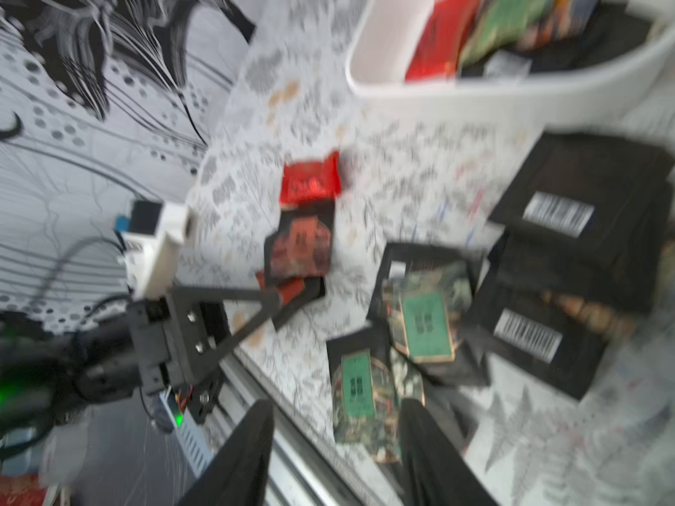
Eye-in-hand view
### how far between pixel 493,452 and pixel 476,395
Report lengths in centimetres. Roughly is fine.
3

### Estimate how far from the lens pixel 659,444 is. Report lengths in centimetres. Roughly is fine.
16

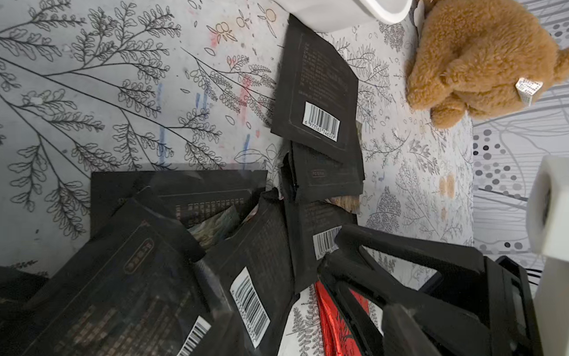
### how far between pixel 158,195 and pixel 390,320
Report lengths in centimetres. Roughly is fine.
11

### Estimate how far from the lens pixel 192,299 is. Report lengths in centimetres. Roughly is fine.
15

